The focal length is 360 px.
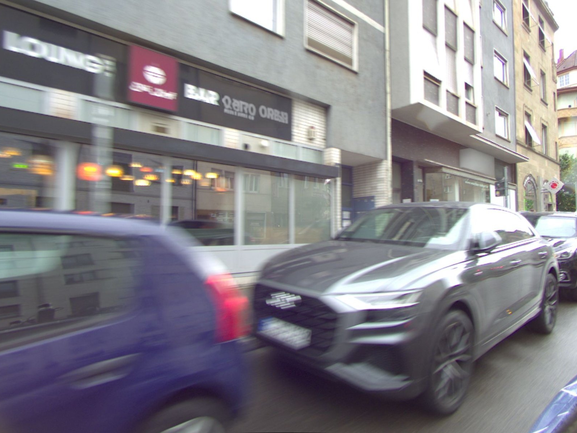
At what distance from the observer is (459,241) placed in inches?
134

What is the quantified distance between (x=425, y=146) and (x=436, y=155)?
0.80 meters

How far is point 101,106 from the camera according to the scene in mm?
3590

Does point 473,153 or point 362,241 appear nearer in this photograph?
point 362,241

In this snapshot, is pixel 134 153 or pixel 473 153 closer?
pixel 134 153

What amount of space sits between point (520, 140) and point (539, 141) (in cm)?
364

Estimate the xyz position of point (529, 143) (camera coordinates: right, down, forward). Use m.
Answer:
(13.52, -3.93, 20.22)

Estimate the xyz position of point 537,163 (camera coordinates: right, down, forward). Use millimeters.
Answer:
(14691, -3015, 21288)

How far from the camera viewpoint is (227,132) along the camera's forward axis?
743 cm

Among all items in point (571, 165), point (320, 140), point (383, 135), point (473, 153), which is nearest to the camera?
point (320, 140)

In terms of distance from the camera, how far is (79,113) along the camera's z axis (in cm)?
564

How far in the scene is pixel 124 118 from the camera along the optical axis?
612 centimetres

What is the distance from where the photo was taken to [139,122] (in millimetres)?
6268

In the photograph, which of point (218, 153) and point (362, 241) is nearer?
point (362, 241)

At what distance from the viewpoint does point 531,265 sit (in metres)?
4.07

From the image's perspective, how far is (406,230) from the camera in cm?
519

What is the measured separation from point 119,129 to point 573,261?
8091 mm

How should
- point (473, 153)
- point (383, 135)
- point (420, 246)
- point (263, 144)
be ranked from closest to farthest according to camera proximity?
point (420, 246) → point (263, 144) → point (383, 135) → point (473, 153)

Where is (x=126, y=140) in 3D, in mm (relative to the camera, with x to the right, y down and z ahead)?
(-2581, -1163, 5671)

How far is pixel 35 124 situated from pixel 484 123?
13.8 metres

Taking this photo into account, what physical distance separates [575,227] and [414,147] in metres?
5.46

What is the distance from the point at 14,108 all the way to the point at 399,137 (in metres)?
10.2

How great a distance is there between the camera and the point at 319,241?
4.02 m
